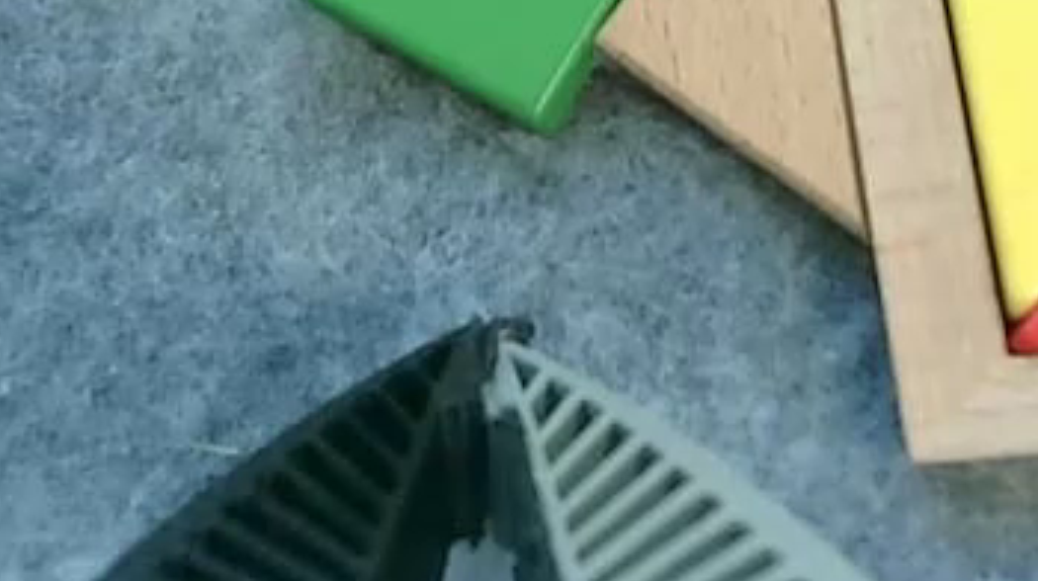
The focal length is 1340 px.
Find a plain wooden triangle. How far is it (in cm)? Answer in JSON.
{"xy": [722, 28], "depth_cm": 13.8}
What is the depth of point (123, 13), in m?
0.168
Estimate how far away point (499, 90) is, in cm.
14.2
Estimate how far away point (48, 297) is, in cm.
16.3
